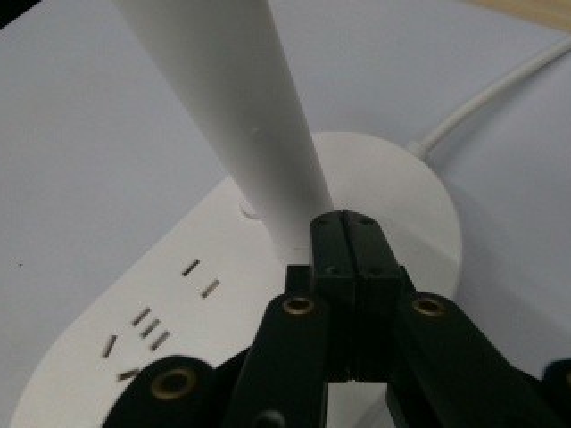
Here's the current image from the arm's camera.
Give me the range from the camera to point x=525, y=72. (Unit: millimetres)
Somewhere near 179 mm.

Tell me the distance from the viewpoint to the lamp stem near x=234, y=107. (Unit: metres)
Its depth is about 0.071 m.

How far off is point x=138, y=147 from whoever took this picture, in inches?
It's about 9.2 in away.

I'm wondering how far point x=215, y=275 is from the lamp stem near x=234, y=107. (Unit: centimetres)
Straight line: 8.3 cm.

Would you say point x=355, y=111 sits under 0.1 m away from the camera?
no

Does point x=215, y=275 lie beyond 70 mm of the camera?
yes

